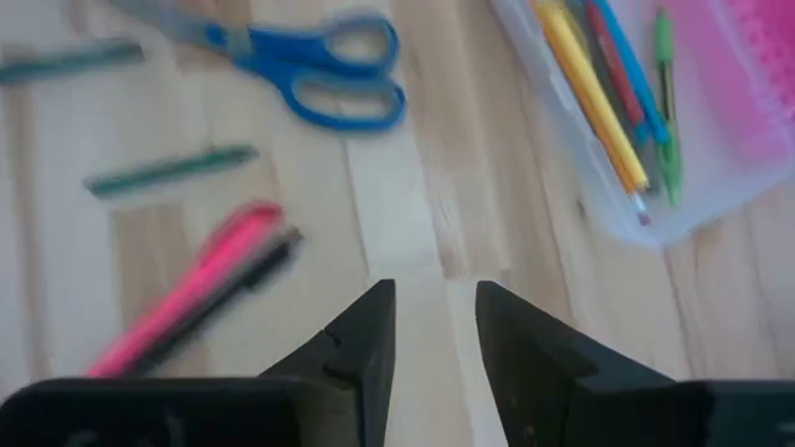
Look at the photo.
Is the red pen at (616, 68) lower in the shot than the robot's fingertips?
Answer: No.
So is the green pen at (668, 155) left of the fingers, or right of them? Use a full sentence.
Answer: To grasp the green pen at (668, 155), the jaws have to slide right.
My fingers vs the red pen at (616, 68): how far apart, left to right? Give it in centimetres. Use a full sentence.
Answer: To be in line with the red pen at (616, 68), the fingertips should slide 13.4 cm to the right.
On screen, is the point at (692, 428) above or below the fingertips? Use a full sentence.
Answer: The point at (692, 428) appears below the fingertips in the image.
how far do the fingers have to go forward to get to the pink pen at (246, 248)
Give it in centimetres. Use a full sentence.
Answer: Looking down the gripper's axis, the fingertips are behind the pink pen at (246, 248) by 11.1 cm.
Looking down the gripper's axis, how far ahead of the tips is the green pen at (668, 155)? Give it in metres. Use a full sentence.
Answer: The fingertips would draw level with the green pen at (668, 155) after a forward move of 0.172 m.
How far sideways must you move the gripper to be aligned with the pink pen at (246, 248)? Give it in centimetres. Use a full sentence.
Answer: The horizontal offset in the image from the tool tip to the pink pen at (246, 248) is 9.6 cm to the left.
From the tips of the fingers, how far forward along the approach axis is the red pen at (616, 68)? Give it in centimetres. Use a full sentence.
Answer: Along the gripper's pointing direction, the red pen at (616, 68) lies ahead of the fingertips by 19.0 cm.
